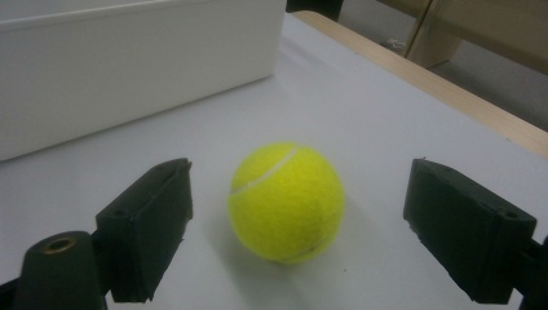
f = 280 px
Question: Is pixel (297, 194) farther from the camera than pixel (75, 65), or is it the other way around?
Answer: pixel (75, 65)

Question: Not the pixel distance, the real one: how far is pixel (291, 151) from the ball located at (287, 200) in millimetres? No need to be exact. Leave out the unit.
Answer: 27

Question: Need depth of the ball located at (287, 200) from the camera. Use millimetres. No need to be exact. Leave out the unit.
Answer: 134

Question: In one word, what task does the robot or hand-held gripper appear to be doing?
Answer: Grasping

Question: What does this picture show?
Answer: A yellow-green tennis ball sits on a white tabletop between two dark gripper fingers, with a whitish bin behind it.

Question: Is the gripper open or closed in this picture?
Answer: The gripper is open.

Question: How far is pixel (496, 230) from where the picture was taken in millimetres? No need to be exact. Leave out the unit.
Answer: 65

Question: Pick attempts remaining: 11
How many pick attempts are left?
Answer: There are 11 pick attempts left.

